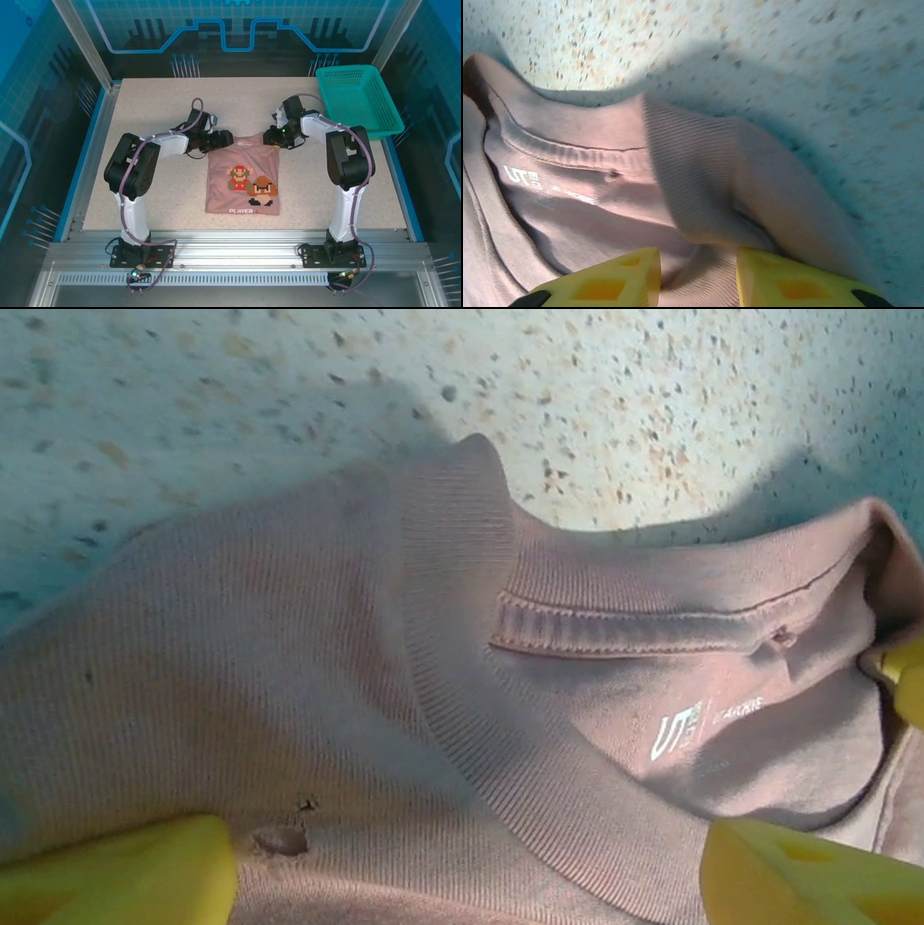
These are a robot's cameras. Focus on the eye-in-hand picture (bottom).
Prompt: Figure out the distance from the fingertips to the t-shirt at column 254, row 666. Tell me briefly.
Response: 40mm away.

